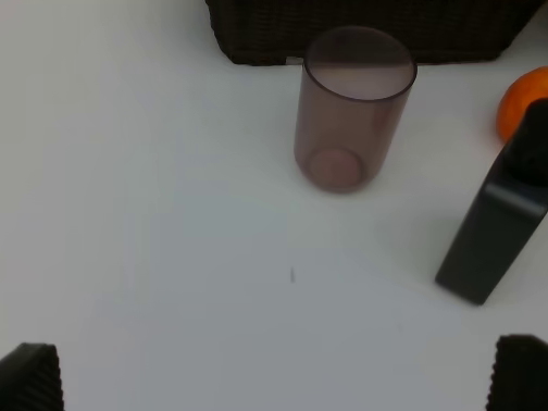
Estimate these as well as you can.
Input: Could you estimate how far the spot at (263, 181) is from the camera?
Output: 0.464 metres.
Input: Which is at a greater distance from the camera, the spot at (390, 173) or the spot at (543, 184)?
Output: The spot at (390, 173).
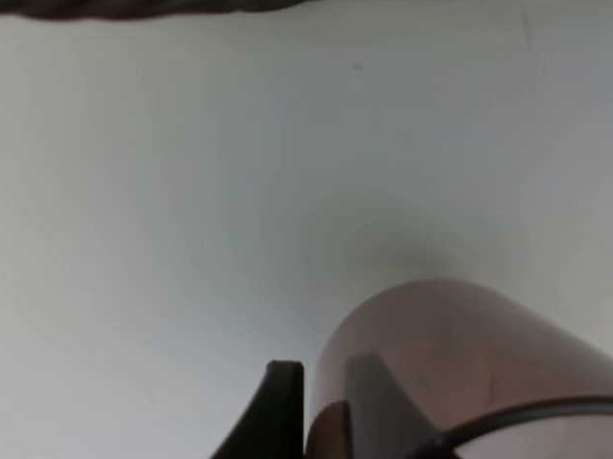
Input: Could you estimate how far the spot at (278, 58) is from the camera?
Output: 0.164 metres.
